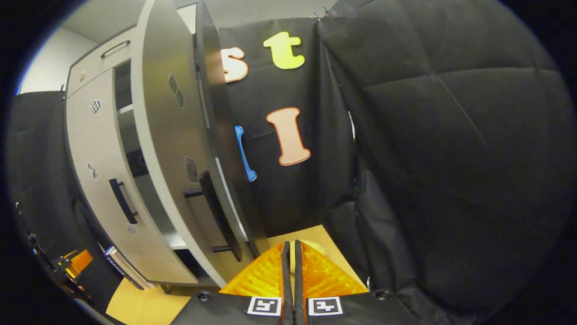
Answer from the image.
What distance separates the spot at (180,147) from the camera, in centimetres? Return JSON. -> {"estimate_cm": 21.7}
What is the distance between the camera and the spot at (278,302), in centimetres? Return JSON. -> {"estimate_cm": 6.1}
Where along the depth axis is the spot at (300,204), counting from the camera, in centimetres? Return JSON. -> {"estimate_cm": 100.6}
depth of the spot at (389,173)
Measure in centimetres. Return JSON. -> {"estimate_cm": 73.2}
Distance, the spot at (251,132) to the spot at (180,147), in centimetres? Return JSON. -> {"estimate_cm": 68.8}
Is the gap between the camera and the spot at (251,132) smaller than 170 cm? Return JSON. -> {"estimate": true}
